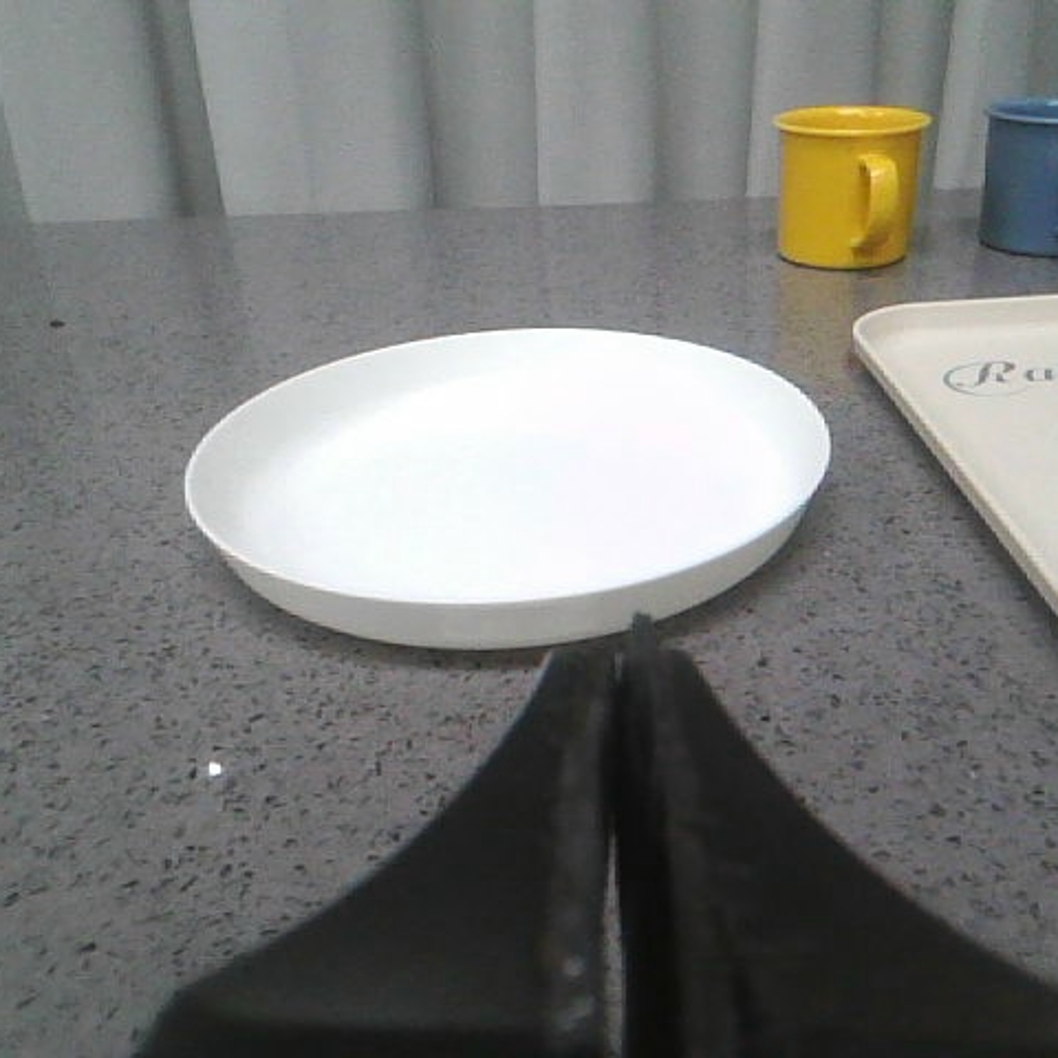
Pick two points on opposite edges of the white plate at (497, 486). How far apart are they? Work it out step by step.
Physical size ≈ 17.0 cm
Edges: (188, 505), (822, 472)
Size in pixels = √((822 - 188)² + (505 - 472)²) = 635 px
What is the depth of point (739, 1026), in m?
0.06
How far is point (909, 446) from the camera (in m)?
0.35
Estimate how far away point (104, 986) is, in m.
0.18
